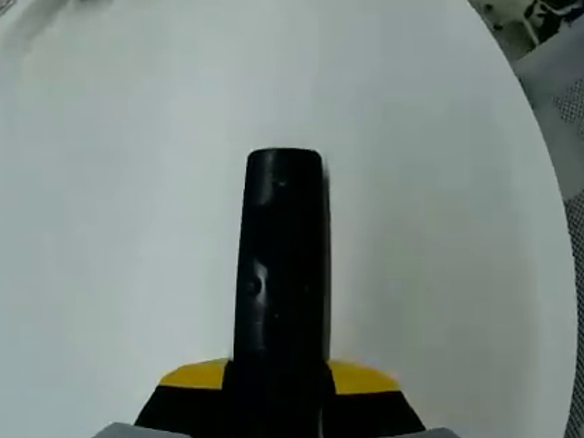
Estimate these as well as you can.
closer to camera (pixel (365,2) vs pixel (147,283)) - pixel (147,283)
depth at the black remote control at (283,302) - 12 centimeters
pixel (529,245) depth (from camera) - 15 centimeters
depth reading for pixel (268,275) - 12 centimeters
depth of pixel (59,107) - 19 centimeters
further back: pixel (483,318) or pixel (442,45) - pixel (442,45)
